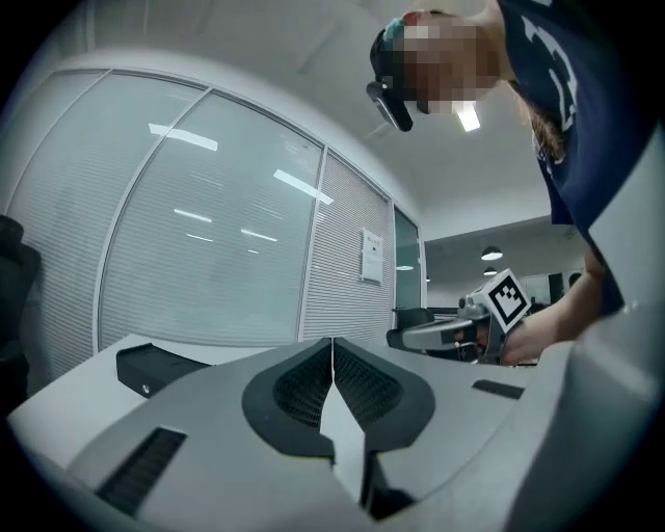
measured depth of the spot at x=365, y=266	137.2 cm
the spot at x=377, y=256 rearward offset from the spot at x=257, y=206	66.3 cm
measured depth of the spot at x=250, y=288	78.0 cm
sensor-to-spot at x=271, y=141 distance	94.2 cm
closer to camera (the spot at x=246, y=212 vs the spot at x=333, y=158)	the spot at x=246, y=212
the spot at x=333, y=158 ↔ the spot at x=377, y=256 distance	105.2 cm
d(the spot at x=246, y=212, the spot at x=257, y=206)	7.6 cm
